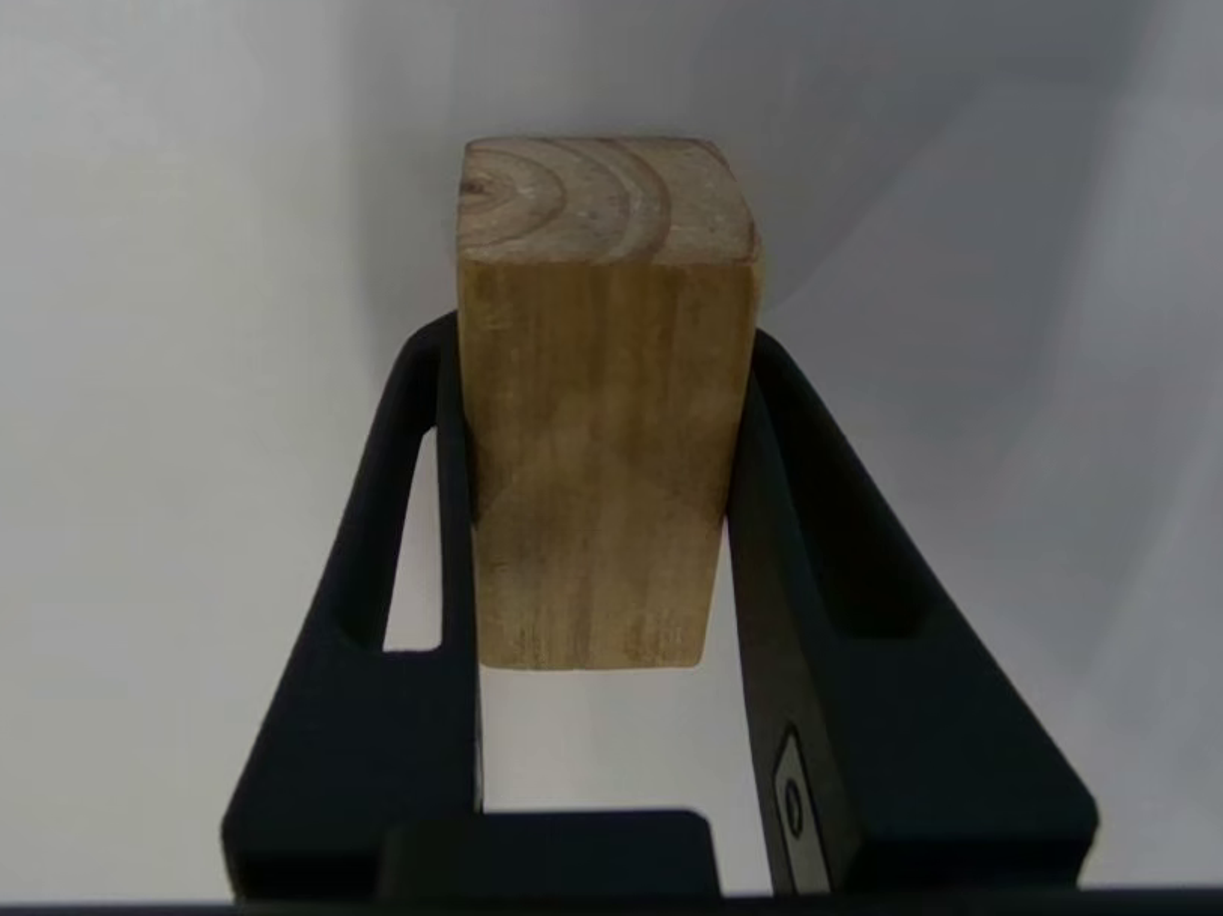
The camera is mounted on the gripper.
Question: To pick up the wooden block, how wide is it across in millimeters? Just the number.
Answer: 29

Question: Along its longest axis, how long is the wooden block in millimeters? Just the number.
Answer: 65

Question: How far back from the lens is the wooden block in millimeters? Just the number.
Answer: 101

